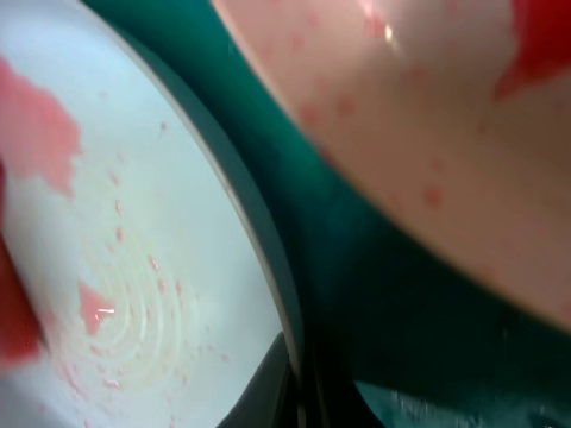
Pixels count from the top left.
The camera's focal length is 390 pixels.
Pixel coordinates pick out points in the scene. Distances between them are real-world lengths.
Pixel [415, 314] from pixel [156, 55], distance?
roughly 8.7 centimetres
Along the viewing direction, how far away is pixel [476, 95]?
roughly 6.3 centimetres
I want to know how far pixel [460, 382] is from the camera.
roughly 8.1 centimetres
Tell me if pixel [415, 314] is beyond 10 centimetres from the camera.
no
